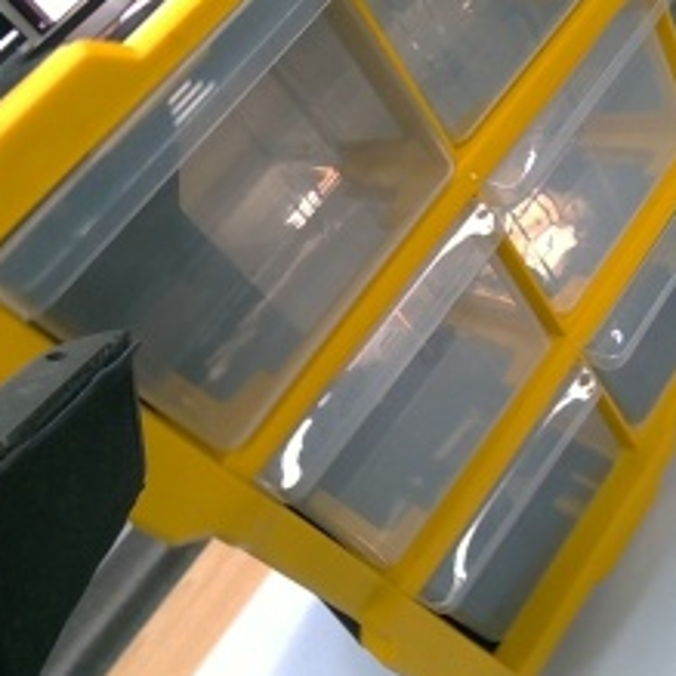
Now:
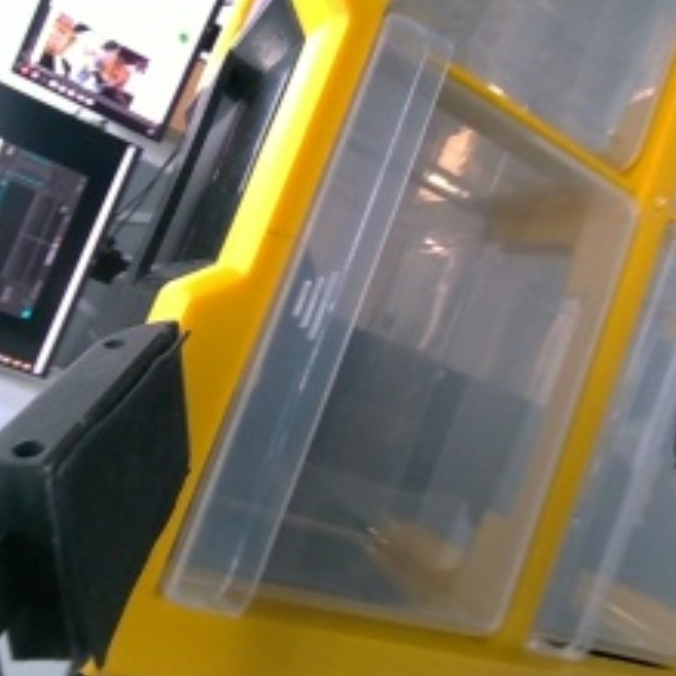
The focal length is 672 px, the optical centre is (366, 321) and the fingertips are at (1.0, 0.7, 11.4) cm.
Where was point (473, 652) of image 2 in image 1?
[215, 461]
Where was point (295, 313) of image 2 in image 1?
[169, 101]
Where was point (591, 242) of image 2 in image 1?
[411, 187]
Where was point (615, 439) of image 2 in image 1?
[361, 360]
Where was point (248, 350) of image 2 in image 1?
[123, 113]
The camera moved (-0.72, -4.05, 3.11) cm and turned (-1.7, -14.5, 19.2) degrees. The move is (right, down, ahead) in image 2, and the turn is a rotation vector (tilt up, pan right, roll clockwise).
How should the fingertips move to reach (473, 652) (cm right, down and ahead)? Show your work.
In image 1: (215, 461)
Lens distortion: small
With the camera's turn undone = (215, 461) rotated by (1.7, 14.5, -19.2) degrees = (434, 452)
Shift in y = 452 − 652 = -200 px
Pixels from centre = 452 − 321 = 131 px
Depth = (focal length × move down − pixels from centre × move ahead) / shift = (672 × (-4.05) − 131 × 3.11) / (-200) = (-2721.6 − 407.41) / (-200) = -3129.01 / (-200) = 15.6 cm
Right of the camera = (x − centre x) × depth / focal length = (473 − 366) × 15.6 / 672 = 2.5 cm
Down from the camera = (y − centre y) × depth / focal length = (652 − 321) × 15.6 / 672 = 7.7 cm
From the fingertips = (right, down, depth) − fingertips = (2.5, 7.7, 15.6) − (1.0, 0.7, 11.4) = (1.5, 7.0, 4.2) cm
If I closed now, would that point be between the fingertips? no
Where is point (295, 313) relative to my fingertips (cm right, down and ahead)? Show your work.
In image 1: (169, 101)
Lens distortion: small
With the camera's turn undone = (169, 101) rotated by (1.7, 14.5, -19.2) degrees = (279, 138)
Shift in y = 138 − 313 = -175 px
Pixels from centre = 138 − 321 = -183 px
Depth = (focal length × move down − pixels from centre × move ahead) / shift = (672 × (-4.05) − (-183) × 3.11) / (-175) = (-2721.6 − (-569.13)) / (-175) = -2152.47 / (-175) = 12.3 cm
Right of the camera = (x − centre x) × depth / focal length = (295 − 366) × 12.3 / 672 = -1.3 cm
Down from the camera = (y − centre y) × depth / focal length = (313 − 321) × 12.3 / 672 = -0.1 cm
From the fingertips = (right, down, depth) − fingertips = (-1.3, -0.1, 12.3) − (1.0, 0.7, 11.4) = (-2.3, -0.8, 0.9) cm
If I closed now, would that point be between the fingertips? maybe
